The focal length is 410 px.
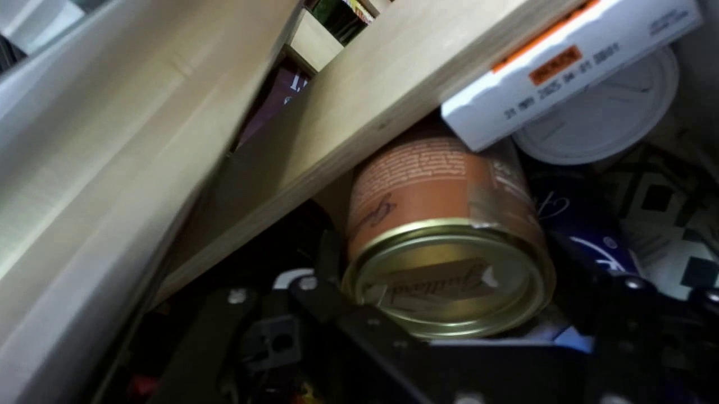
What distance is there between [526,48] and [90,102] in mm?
126

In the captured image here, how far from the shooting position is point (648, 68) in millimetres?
149

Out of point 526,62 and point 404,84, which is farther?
point 404,84

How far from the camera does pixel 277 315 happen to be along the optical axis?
0.369ft

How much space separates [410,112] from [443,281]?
0.06 meters

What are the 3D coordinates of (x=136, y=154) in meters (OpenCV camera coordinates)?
(-0.065, -0.014, 0.118)

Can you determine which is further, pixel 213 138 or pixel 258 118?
pixel 258 118

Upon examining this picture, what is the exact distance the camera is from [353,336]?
88 millimetres

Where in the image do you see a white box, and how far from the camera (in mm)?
(567,67), 125 mm

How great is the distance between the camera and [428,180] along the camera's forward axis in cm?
14.0

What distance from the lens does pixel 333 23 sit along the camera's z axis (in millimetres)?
734

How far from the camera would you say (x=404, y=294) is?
158 millimetres

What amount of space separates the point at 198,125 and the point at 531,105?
0.11 m

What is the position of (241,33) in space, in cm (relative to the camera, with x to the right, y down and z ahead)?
(-5.3, -7.5, 18.2)

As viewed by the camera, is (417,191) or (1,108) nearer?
(1,108)

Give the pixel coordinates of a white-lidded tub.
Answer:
[601,112]

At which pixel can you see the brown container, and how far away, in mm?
(415,185), 140 mm

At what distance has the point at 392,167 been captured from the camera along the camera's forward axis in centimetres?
15.2

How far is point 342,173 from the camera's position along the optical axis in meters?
0.17

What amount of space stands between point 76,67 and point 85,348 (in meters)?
0.07

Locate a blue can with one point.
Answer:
[584, 225]
